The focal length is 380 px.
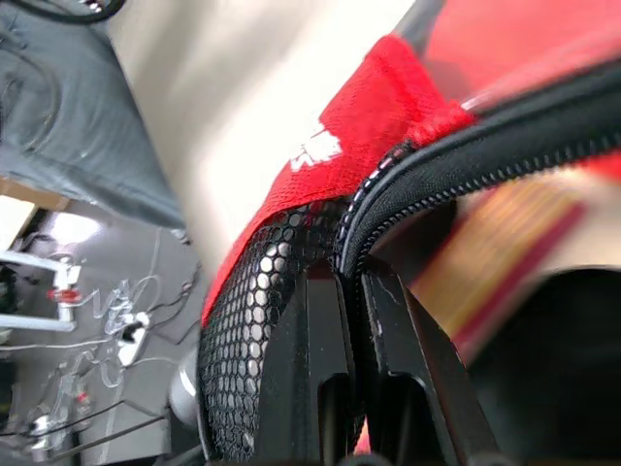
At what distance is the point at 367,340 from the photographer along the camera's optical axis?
0.069m

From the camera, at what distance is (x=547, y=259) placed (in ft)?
0.426

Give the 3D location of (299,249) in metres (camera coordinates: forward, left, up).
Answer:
(0.110, 0.002, -0.005)

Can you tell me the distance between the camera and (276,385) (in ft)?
0.197

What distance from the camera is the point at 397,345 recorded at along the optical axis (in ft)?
0.210

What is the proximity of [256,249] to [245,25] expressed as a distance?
23.2 centimetres

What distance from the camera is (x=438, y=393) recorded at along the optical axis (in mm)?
57

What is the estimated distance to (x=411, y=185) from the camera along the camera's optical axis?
0.067 metres

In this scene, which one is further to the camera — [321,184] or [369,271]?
[321,184]

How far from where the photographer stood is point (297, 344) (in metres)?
0.065

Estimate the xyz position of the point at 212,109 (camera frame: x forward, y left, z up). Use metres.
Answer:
(0.291, 0.072, 0.094)

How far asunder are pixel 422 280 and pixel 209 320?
85 millimetres

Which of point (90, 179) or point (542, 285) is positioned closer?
point (542, 285)

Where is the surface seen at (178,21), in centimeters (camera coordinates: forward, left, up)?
(35.8, 12.1, 20.0)

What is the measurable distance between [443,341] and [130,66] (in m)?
0.452

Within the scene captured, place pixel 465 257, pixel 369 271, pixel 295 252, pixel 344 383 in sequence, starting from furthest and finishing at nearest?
pixel 465 257, pixel 295 252, pixel 369 271, pixel 344 383

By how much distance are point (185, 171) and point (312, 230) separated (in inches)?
8.40

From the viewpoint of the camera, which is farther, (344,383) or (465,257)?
(465,257)

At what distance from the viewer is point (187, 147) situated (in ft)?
0.994

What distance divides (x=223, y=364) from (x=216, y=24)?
0.960 ft

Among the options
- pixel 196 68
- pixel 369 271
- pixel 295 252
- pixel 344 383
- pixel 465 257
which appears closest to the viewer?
pixel 344 383

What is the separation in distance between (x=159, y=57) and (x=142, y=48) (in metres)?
0.051

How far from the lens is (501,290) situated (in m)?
0.137
